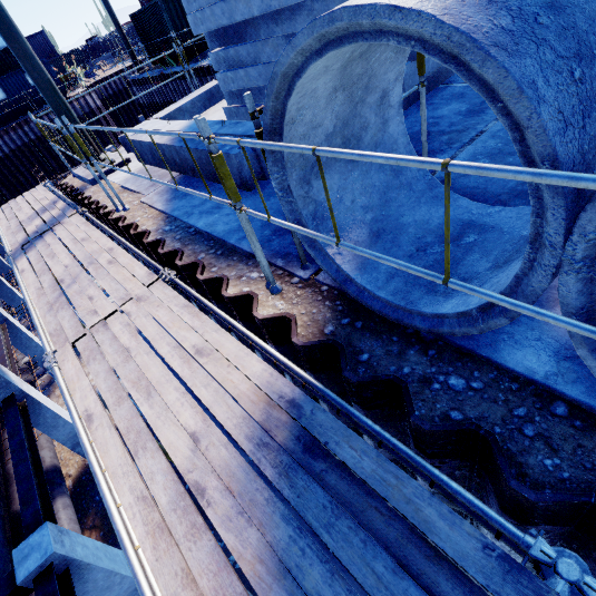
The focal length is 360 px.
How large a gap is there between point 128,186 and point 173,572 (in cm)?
625

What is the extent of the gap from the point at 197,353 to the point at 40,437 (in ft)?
38.0

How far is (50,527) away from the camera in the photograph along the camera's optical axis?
5519mm

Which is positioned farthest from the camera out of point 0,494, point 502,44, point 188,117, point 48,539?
point 0,494

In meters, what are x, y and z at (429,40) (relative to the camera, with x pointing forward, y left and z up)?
(1.27, -0.44, 0.87)

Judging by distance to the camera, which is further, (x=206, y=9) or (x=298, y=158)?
(x=206, y=9)

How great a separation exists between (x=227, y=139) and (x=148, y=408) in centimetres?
201

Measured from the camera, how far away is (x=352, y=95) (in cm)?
242

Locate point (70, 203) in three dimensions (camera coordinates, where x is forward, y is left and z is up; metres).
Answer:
(7.44, 4.82, 1.99)

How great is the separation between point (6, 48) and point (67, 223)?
32.4 metres

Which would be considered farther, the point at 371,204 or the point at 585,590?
the point at 371,204

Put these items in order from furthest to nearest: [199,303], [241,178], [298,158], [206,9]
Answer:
[206,9] > [241,178] > [199,303] > [298,158]

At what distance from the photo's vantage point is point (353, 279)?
8.47ft

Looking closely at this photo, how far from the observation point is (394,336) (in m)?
2.42

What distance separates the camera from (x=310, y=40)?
157cm

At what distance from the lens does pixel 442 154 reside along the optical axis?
392 cm

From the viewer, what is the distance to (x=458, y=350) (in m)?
2.19

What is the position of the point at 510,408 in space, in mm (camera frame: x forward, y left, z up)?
(1863, -1093, -573)

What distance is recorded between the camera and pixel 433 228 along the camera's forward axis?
2.81 m

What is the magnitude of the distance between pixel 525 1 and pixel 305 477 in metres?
2.24

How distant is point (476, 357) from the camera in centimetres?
212

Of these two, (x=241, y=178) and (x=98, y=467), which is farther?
(x=241, y=178)

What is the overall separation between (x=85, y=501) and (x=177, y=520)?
11.1 metres
